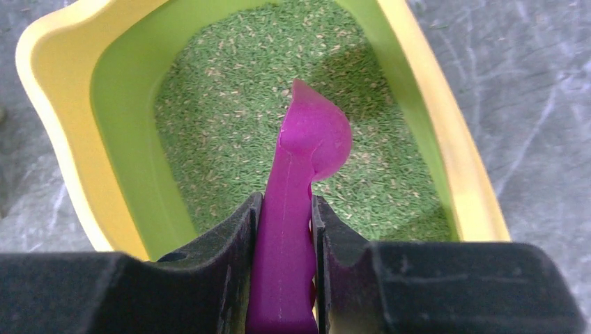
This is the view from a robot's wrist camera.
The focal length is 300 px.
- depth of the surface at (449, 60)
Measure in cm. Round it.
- Approx. 30 centimetres.
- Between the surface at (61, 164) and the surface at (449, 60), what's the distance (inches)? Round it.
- Approx. 13 inches.
